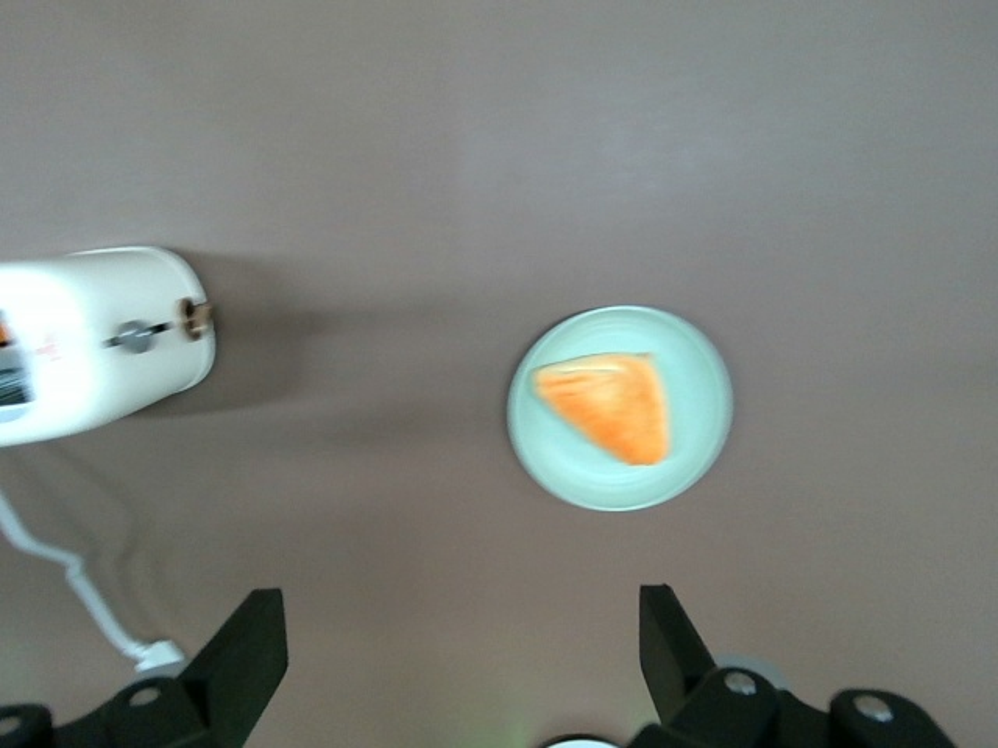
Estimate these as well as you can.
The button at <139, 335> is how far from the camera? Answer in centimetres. 43.0 centimetres
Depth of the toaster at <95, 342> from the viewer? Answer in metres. 0.415 metres
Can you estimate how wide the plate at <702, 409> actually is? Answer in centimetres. 20.9 centimetres
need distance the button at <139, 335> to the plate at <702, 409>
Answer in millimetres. 471 millimetres
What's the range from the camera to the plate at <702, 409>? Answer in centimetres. 56.2 centimetres
